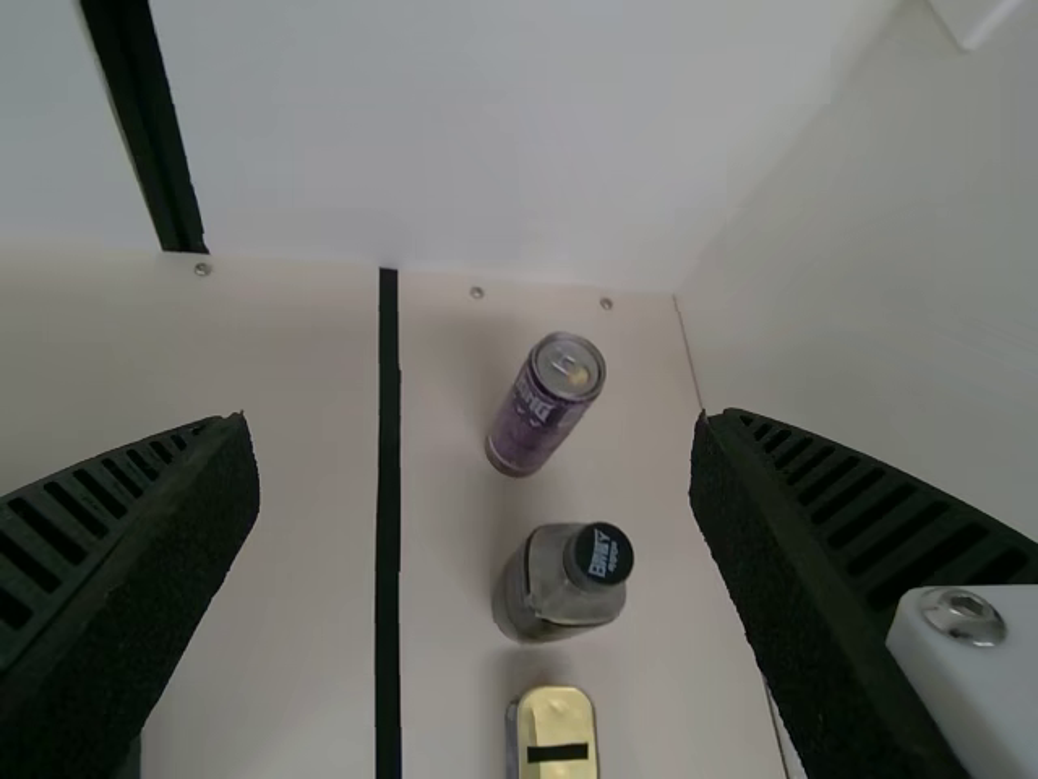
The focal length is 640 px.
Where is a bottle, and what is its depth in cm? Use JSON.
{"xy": [560, 585], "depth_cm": 39.0}
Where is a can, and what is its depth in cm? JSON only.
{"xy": [560, 380], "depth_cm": 44.3}
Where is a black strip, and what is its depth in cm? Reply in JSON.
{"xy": [120, 25], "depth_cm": 39.9}
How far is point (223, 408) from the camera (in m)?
0.524
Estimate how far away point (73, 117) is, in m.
0.454
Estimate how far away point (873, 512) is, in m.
0.081
